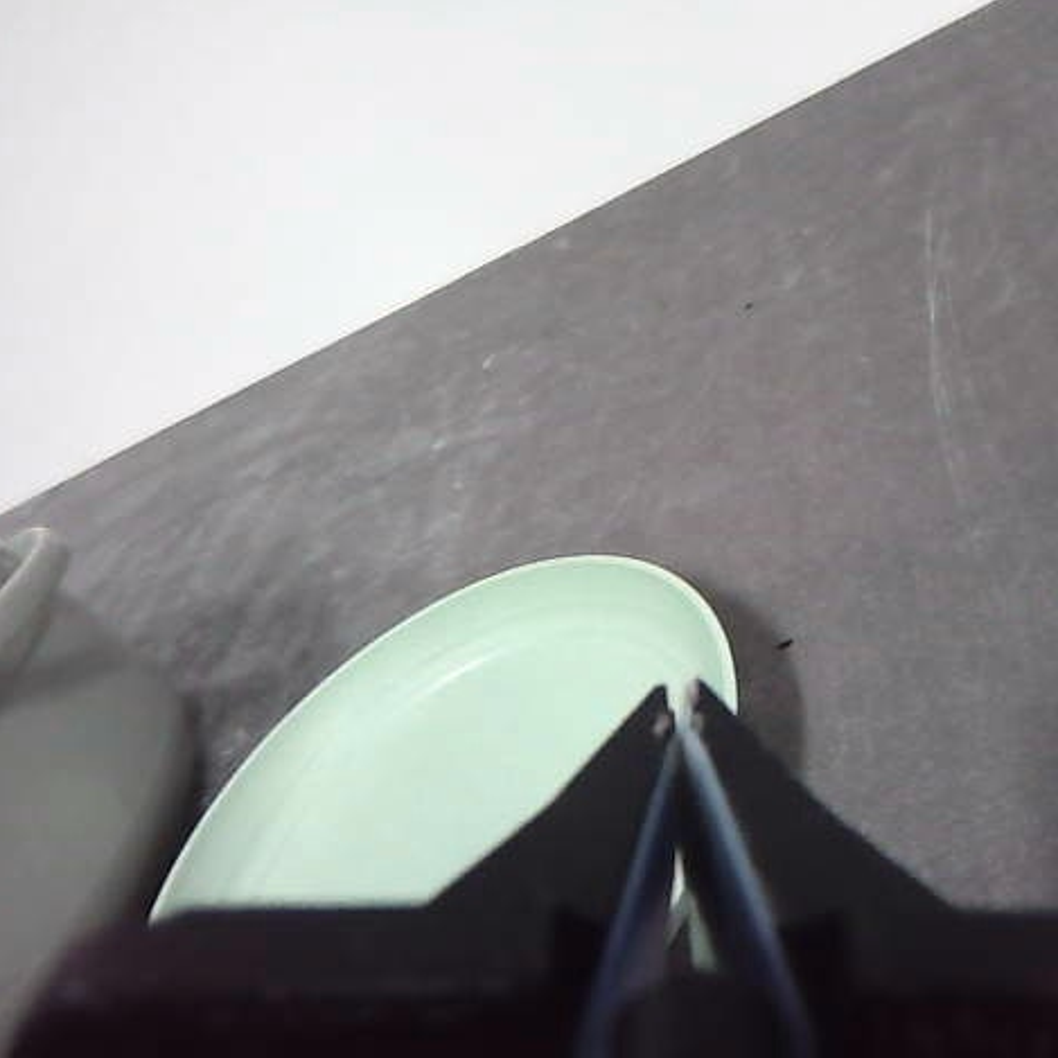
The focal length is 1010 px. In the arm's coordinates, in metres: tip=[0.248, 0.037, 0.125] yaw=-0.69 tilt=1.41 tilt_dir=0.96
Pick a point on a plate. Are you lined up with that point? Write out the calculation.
Plate: at (461, 743)
Where the gripper would land if lowered straight down: below the image
Gap right in the image ≈ -0.133 m
Gap up in the image ≈ 0.150 m
Image right, in the arm's axes = (cos(yaw), sin(yaw)) = (cos(-0.69), sin(-0.69)) = (0.771, -0.637)
Image up, in the arm's axes = (-sin(yaw), cos(yaw)) = (0.637, 0.771)
Move = gap right × image right + gap up × image up = -0.133 × (0.771, -0.637) + 0.150 × (0.637, 0.771) = (-0.007, 0.200) m
Target = tip + move = (0.248, 0.037) + (-0.007, 0.200) = (0.241, 0.237) m
Distance to move = √((-0.007)² + 0.200²) = 0.200 m
Lined up (within 0.02 m)? 0.200 ≥ 0.02, so no
